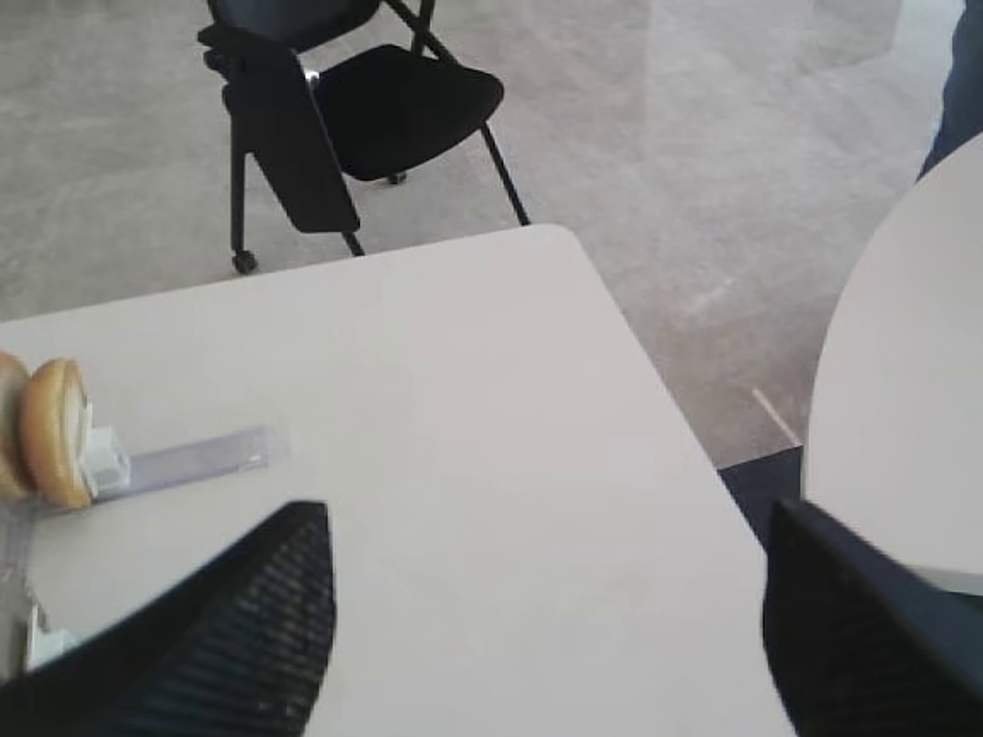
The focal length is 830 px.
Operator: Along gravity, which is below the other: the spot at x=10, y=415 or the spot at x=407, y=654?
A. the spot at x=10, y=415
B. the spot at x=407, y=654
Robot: B
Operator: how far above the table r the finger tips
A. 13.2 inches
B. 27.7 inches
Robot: A
